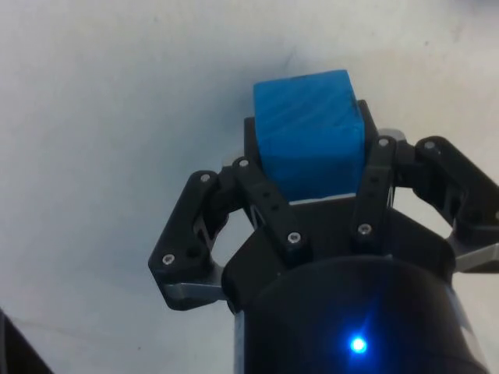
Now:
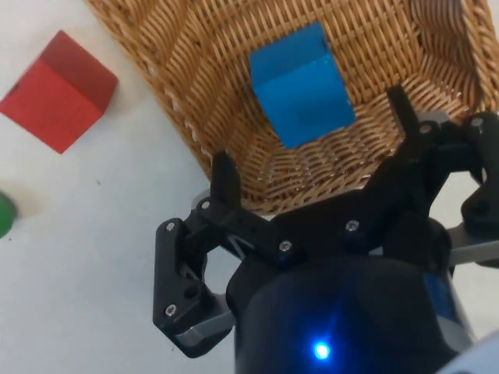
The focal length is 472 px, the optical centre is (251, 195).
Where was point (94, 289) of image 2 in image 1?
[152, 112]
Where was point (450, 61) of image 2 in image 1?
out of view
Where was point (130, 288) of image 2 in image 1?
[203, 126]
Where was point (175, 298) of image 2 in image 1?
moved
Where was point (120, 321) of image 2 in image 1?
[161, 175]
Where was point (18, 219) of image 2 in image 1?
out of view
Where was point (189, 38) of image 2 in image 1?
out of view
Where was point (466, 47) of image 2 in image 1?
out of view
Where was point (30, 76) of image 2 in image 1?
out of view
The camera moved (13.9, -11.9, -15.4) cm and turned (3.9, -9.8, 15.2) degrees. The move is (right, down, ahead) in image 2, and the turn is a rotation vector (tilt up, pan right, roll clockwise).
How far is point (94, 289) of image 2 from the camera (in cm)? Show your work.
In image 1: (152, 112)
Lens distortion: small
Without the rotation = (152, 112) rotated by (-3.9, 9.8, -15.2) degrees = (220, 163)
Parallax in x = 220 − 94 = 126 px
Pixels from centre = 220 − 251 = -31 px
Depth = (focal length × move right − pixels from centre × move ahead) ÷ parallax = (472 × 13.9 − (-31) × (-15.4)) ÷ 126 = (6560.8 − 477.4) ÷ 126 = 6083.4 ÷ 126 = 48.3 cm
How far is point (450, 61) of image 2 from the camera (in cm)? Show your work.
In image 1: out of view, so can't triangulate
Depth by eye ≈ 30.6 cm
